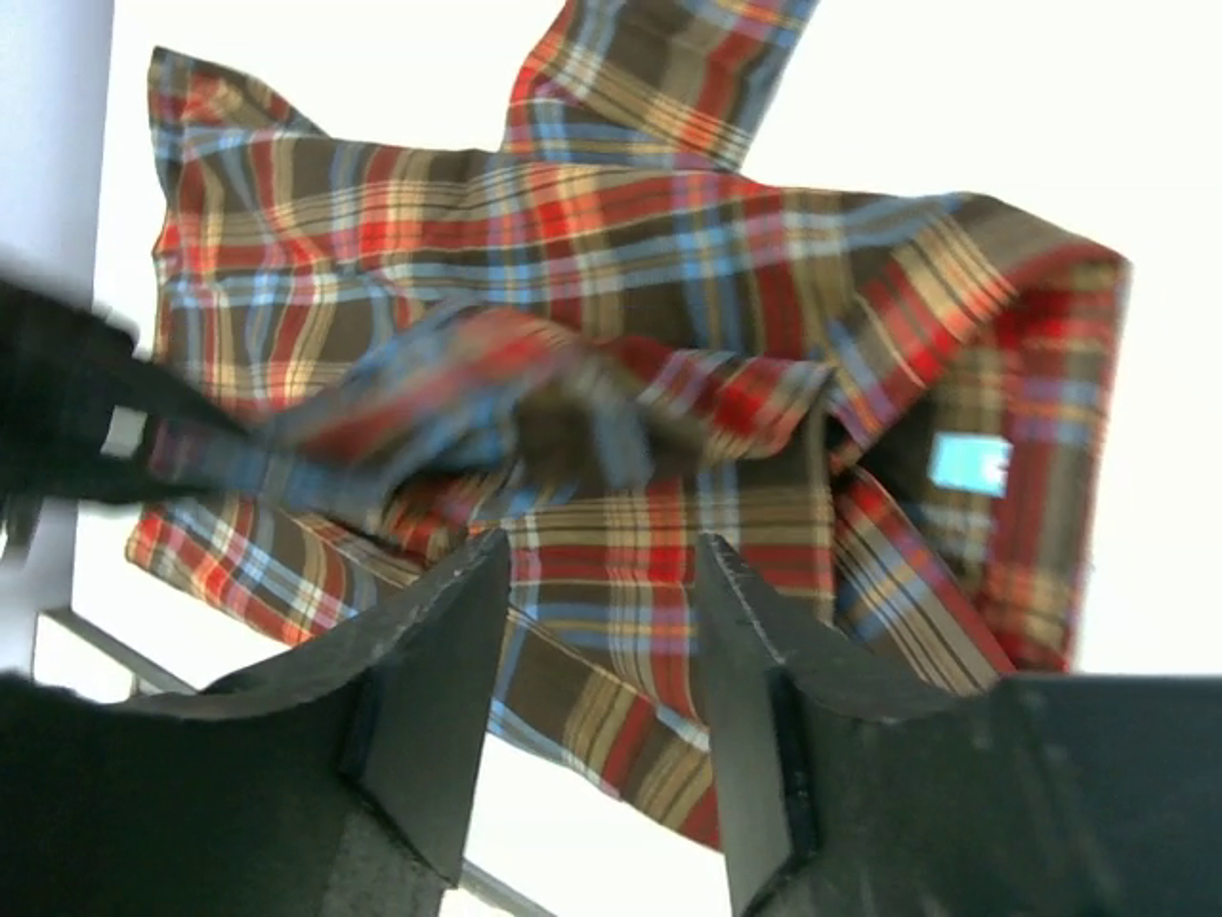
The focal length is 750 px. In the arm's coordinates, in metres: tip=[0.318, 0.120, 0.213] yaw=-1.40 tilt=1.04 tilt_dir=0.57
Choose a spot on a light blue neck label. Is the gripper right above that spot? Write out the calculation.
Light blue neck label: pixel (965, 463)
Spot straight below the gripper: (858, 519)
Gap right in the image ≈ 0.037 m
Gap up in the image ≈ 0.021 m
Image right, in the arm's axes = (cos(yaw), sin(yaw)) = (cos(-1.40), sin(-1.40)) = (0.170, -0.985)
Image up, in the arm's axes = (-sin(yaw), cos(yaw)) = (0.985, 0.170)
Move = gap right * image right + gap up * image up = 0.037 * (0.170, -0.985) + 0.021 * (0.985, 0.170) = (0.027, -0.033) m
Goal = tip + move = (0.318, 0.120) + (0.027, -0.033) = (0.345, 0.087) m
Distance to move = sqrt(0.027^2 + (-0.033)^2) = 0.043 m
Lined up (within 0.02 m)? 0.043 >= 0.02, so no
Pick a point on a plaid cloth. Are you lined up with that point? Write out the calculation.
Plaid cloth: pixel (951, 314)
Spot straight below the gripper: (858, 519)
Gap right in the image ≈ 0.039 m
Gap up in the image ≈ 0.072 m
Image right, in the arm's axes = (cos(yaw), sin(yaw)) = (cos(-1.40), sin(-1.40)) = (0.170, -0.985)
Image up, in the arm's axes = (-sin(yaw), cos(yaw)) = (0.985, 0.170)
Move = gap right * image right + gap up * image up = 0.039 * (0.170, -0.985) + 0.072 * (0.985, 0.170) = (0.078, -0.026) m
Goal = tip + move = (0.318, 0.120) + (0.078, -0.026) = (0.396, 0.094) m
Distance to move = sqrt(0.078^2 + (-0.026)^2) = 0.082 m
Lined up (within 0.02 m)? 0.082 >= 0.02, so no
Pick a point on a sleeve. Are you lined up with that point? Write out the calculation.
Sleeve: pixel (646, 85)
Spot straight below the gripper: (858, 519)
Gap right in the image ≈ -0.104 m
Gap up in the image ≈ 0.209 m
Image right, in the arm's axes = (cos(yaw), sin(yaw)) = (cos(-1.40), sin(-1.40)) = (0.170, -0.985)
Image up, in the arm's axes = (-sin(yaw), cos(yaw)) = (0.985, 0.170)
Move = gap right * image right + gap up * image up = -0.104 * (0.170, -0.985) + 0.209 * (0.985, 0.170) = (0.188, 0.138) m
Goal = tip + move = (0.318, 0.120) + (0.188, 0.138) = (0.506, 0.258) m
Distance to move = sqrt(0.188^2 + 0.138^2) = 0.233 m
Lined up (within 0.02 m)? 0.233 >= 0.02, so no
